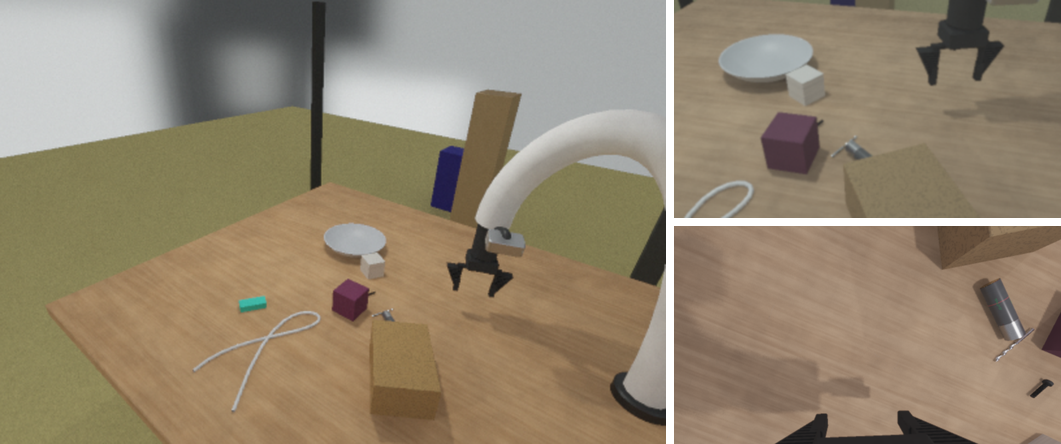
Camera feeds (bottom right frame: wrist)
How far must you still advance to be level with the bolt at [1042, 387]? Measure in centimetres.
Roughly 5.0 centimetres.
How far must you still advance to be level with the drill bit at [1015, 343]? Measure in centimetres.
Roughly 5.3 centimetres.
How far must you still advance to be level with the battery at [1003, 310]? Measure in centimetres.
Roughly 4.0 centimetres.
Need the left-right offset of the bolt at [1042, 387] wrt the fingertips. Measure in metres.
0.212 metres to the right, more or less.
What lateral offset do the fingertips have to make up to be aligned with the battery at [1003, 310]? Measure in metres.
It's 0.147 metres to the right.
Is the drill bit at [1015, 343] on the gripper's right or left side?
My answer: right.
